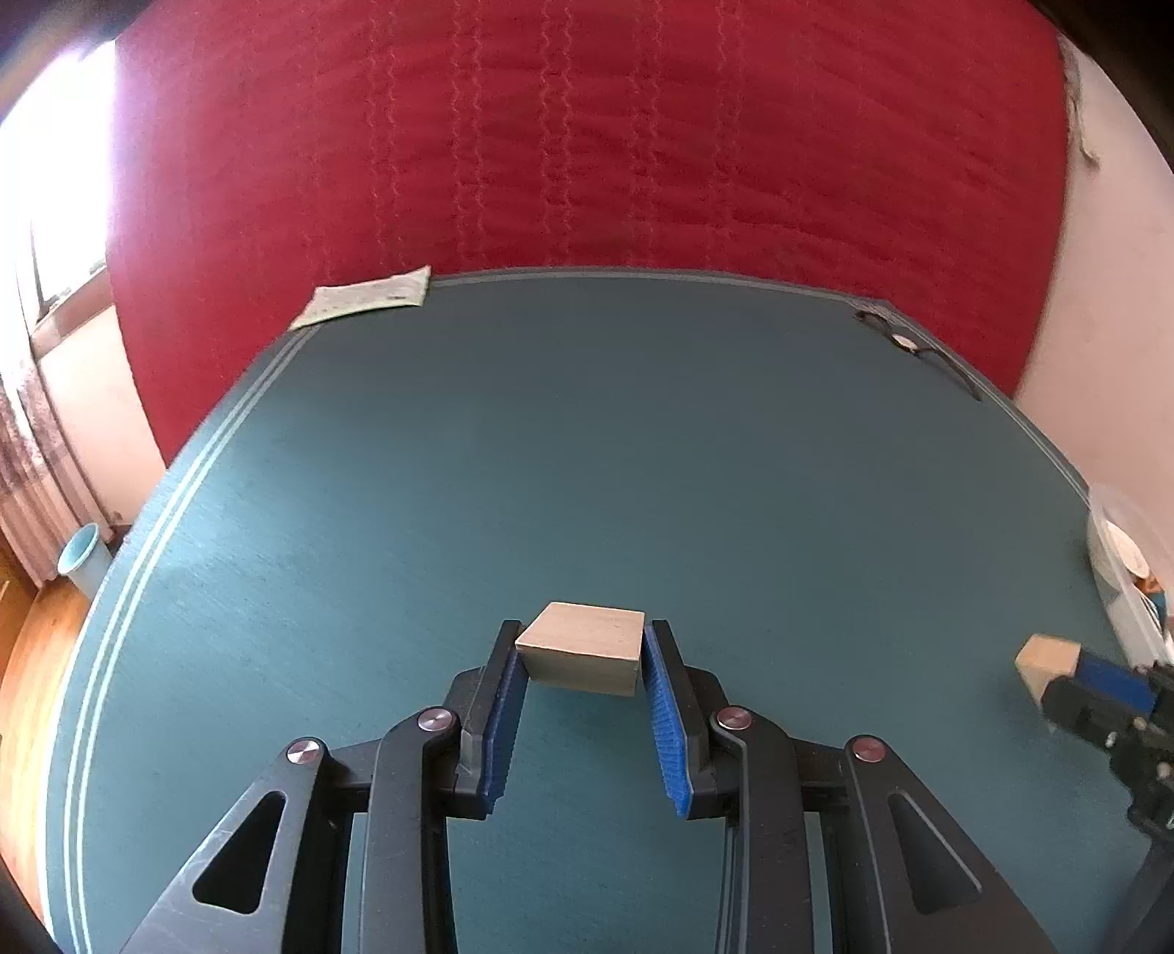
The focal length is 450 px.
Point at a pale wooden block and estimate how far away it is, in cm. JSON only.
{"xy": [580, 646], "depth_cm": 10.7}
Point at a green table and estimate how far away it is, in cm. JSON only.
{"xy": [588, 441], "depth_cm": 23.4}
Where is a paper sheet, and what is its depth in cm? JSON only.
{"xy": [367, 301], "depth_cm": 38.8}
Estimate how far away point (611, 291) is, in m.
0.408
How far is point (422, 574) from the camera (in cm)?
17.0
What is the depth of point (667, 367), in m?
0.297
